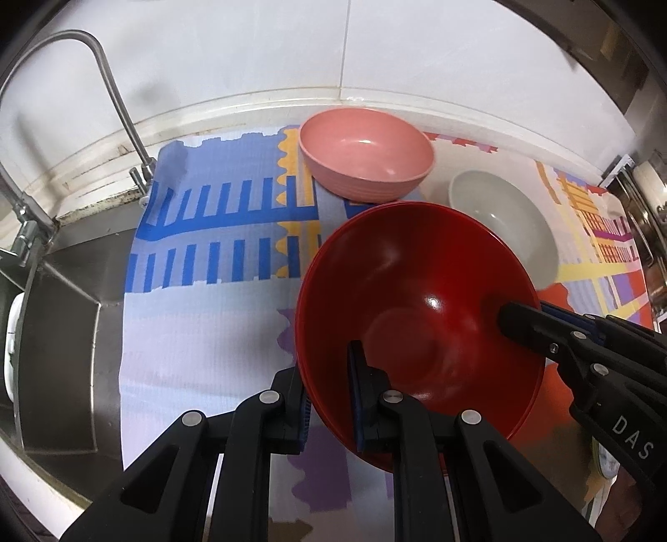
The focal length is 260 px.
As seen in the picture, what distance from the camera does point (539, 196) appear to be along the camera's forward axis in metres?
0.28

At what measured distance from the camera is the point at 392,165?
0.24 meters

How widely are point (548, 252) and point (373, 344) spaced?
19.9cm

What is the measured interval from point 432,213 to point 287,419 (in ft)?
0.36

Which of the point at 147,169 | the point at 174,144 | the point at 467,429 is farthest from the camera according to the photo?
the point at 174,144

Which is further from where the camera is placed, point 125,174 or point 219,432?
point 125,174

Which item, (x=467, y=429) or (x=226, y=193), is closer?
(x=467, y=429)

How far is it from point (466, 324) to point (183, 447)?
0.15 m

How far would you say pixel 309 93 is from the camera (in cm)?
24.3

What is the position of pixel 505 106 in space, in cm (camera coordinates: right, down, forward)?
(26.3, -26.5, 24.7)

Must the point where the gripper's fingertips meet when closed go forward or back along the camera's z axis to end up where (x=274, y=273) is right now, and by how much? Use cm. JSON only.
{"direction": "forward", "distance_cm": 6.7}

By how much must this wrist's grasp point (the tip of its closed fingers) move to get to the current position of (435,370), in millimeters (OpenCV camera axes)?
(60, 16, 3)

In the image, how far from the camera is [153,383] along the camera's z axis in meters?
0.15

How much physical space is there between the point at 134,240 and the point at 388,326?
23.8 centimetres

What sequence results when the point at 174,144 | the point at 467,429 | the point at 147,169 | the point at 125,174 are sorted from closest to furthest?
the point at 467,429
the point at 147,169
the point at 174,144
the point at 125,174

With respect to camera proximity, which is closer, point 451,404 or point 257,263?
point 451,404

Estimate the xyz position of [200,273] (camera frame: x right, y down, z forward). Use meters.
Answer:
(-0.108, -0.008, 0.194)

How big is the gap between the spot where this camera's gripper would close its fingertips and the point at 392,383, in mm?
40

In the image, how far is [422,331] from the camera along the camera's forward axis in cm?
14.1

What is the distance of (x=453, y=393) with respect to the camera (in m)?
0.12

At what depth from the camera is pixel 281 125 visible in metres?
0.26

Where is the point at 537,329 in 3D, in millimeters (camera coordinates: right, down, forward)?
(87, 19, 81)

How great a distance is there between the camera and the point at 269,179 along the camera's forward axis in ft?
0.79

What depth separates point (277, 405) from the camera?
2.83 inches

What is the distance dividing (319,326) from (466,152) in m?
0.33

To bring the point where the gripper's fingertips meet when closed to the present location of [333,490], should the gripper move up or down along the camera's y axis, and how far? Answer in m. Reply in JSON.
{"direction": "down", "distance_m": 0.105}

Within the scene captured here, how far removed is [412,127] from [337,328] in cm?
22.3
